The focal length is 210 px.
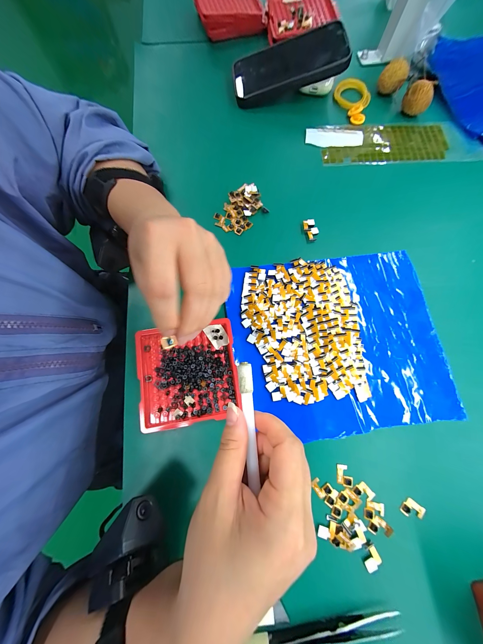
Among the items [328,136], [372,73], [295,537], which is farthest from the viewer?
[372,73]

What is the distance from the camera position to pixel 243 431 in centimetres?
14.1

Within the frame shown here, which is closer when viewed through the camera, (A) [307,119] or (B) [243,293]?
(B) [243,293]

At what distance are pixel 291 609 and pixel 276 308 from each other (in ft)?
0.869

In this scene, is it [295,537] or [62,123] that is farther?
[62,123]

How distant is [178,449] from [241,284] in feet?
0.610

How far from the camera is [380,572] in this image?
186 mm

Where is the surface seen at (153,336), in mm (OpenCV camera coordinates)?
(-94, 15, 227)

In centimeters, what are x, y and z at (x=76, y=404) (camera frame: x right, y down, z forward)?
(-16.6, 8.3, 21.3)

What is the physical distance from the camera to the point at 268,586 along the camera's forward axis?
9.9 centimetres

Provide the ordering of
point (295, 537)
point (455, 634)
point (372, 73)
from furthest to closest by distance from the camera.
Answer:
point (372, 73)
point (455, 634)
point (295, 537)

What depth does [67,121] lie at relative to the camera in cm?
20.6

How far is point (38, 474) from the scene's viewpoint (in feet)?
0.598

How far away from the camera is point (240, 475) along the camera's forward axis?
0.421 ft

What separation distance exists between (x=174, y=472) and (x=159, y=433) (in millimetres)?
39

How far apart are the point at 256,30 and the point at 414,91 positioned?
0.276 meters

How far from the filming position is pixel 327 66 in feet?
0.928

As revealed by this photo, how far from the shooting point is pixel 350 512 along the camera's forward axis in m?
0.195

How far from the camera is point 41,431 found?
183mm

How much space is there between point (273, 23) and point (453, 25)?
14.57 inches

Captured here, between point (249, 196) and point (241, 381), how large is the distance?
0.796ft

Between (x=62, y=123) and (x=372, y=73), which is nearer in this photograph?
(x=62, y=123)

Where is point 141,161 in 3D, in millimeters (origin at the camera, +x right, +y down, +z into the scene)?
(-111, -178, 236)
